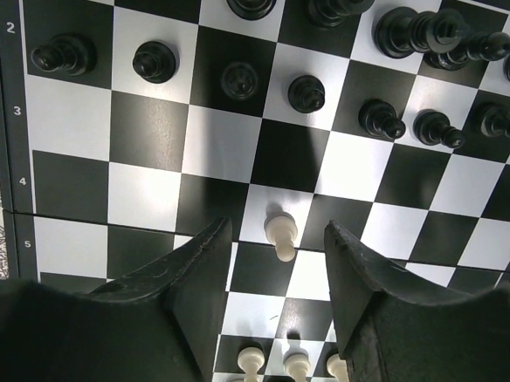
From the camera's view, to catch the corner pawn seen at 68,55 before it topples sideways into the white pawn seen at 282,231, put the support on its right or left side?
right

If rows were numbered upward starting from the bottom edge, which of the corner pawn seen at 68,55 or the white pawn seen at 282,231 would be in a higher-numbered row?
the corner pawn

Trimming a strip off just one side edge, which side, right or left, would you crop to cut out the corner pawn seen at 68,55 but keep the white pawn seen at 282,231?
left

